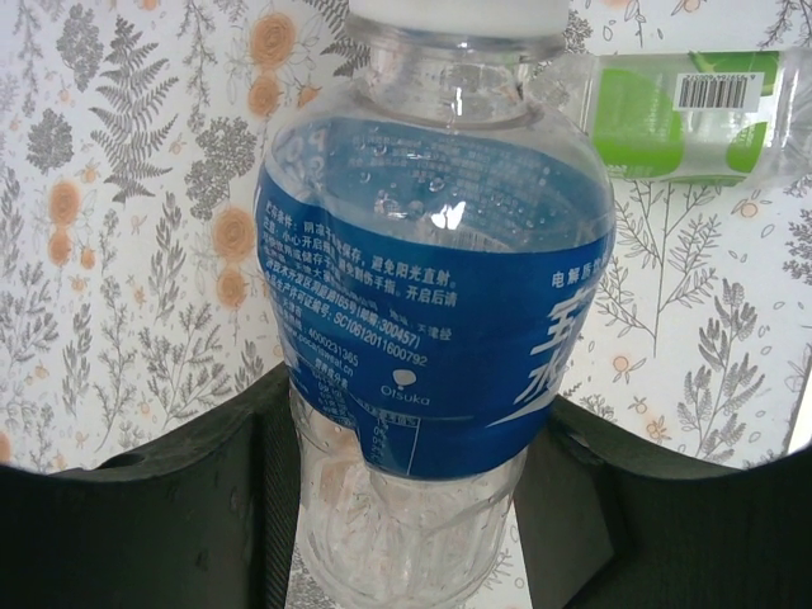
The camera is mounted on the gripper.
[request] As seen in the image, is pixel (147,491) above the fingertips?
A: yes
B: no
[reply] B: no
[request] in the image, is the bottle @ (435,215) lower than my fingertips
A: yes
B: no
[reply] B: no
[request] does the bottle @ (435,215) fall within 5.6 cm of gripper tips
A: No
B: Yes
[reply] A: No
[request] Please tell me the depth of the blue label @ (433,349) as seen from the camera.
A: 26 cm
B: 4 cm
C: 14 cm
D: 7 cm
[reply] D: 7 cm
